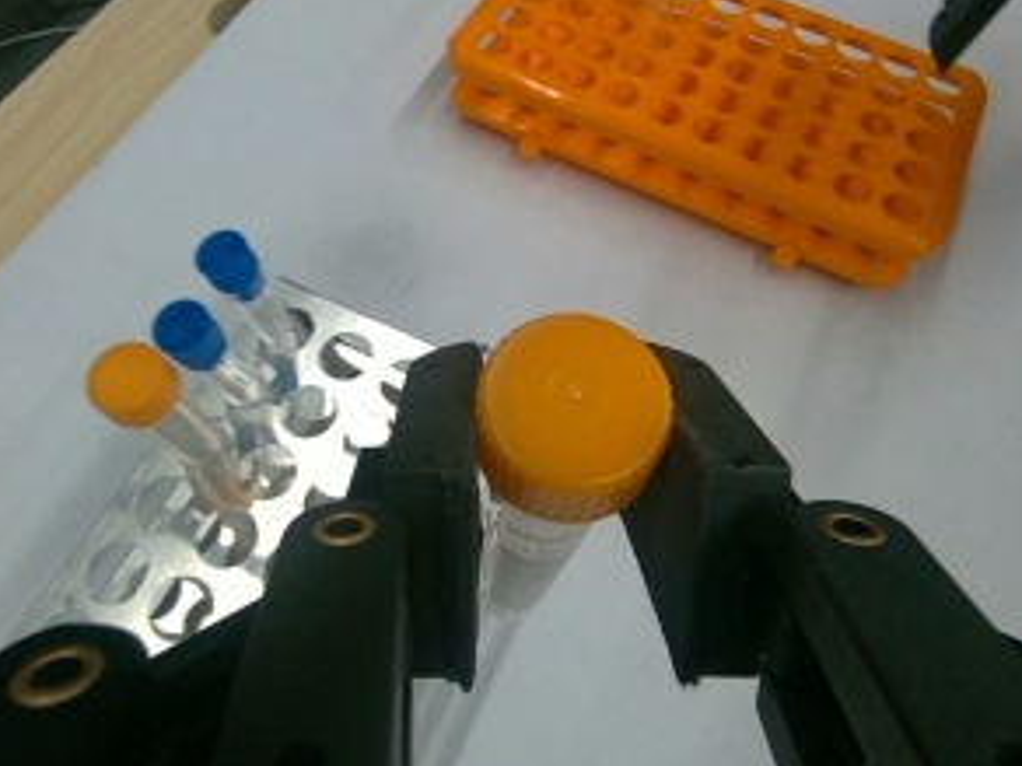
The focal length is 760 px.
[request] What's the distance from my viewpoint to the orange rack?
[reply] 358mm
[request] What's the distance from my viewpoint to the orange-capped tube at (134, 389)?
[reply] 193mm
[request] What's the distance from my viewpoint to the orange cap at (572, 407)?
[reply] 90mm
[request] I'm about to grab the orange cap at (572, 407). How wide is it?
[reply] 23mm
